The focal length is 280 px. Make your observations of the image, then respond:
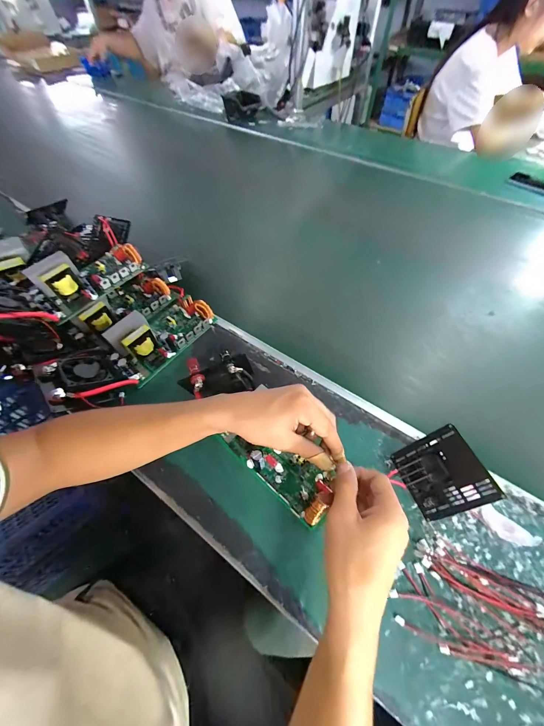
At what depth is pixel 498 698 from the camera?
10.65 inches

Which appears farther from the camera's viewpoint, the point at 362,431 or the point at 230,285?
the point at 230,285

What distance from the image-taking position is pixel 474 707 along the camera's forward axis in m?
0.268

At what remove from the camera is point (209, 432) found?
30.9 cm

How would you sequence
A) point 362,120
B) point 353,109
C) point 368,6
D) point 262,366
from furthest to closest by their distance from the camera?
1. point 362,120
2. point 353,109
3. point 368,6
4. point 262,366

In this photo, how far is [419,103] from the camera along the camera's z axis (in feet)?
3.565

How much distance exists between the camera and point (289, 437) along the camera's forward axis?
0.289m

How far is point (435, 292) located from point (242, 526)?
4.468 feet

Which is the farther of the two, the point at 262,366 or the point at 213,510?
the point at 262,366

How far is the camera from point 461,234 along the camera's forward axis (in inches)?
43.34

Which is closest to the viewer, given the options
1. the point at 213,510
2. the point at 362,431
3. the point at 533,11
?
the point at 213,510

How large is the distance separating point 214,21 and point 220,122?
28.8 centimetres

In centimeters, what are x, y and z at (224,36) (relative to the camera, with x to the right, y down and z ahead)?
(-19.0, -130.5, 111.8)

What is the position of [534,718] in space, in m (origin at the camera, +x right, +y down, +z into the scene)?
(0.248, 0.335, 0.264)

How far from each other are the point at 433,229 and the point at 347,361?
29.21 inches

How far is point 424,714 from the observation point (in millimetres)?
266

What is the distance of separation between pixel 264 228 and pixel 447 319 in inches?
41.96

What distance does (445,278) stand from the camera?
1240mm

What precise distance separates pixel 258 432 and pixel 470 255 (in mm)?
1310

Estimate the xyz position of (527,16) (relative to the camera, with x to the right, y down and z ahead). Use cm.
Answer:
(78.1, -105.8, 85.2)

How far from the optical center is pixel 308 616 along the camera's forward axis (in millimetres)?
304

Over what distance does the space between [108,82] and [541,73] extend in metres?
2.386
